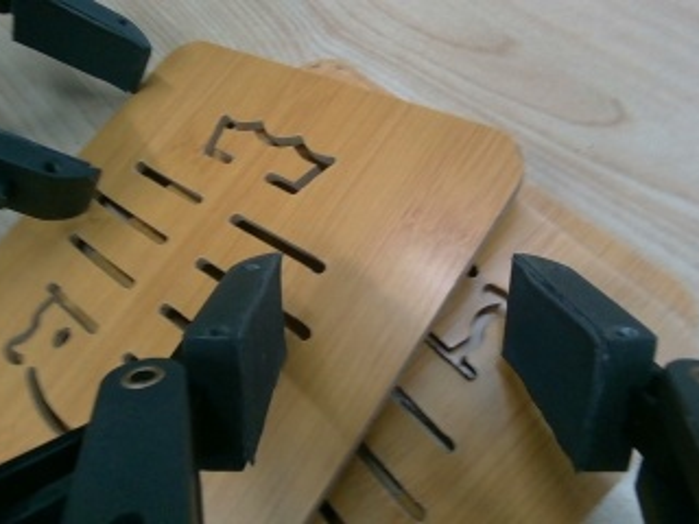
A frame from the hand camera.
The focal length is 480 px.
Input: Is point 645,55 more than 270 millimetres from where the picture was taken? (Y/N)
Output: N
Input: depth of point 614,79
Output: About 138 millimetres.
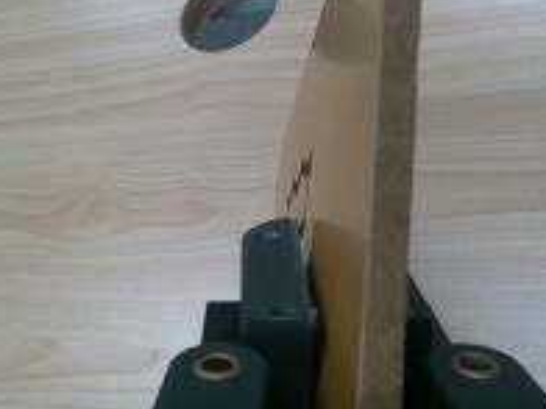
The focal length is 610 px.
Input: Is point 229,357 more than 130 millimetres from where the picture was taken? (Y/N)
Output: N
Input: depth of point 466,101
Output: About 221 millimetres.
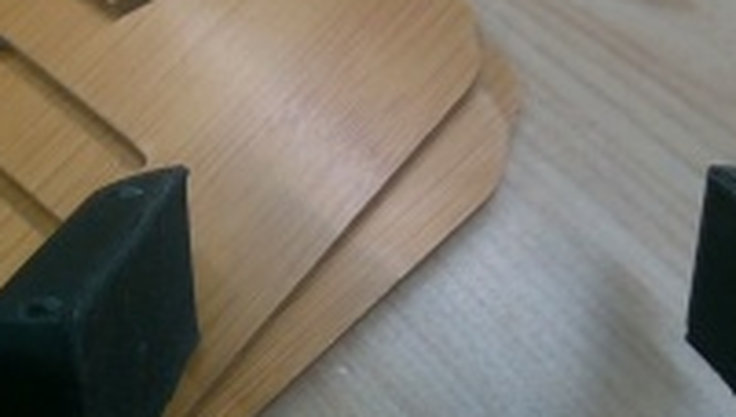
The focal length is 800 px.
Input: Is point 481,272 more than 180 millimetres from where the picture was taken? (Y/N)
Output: N
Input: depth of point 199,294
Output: About 112 millimetres.
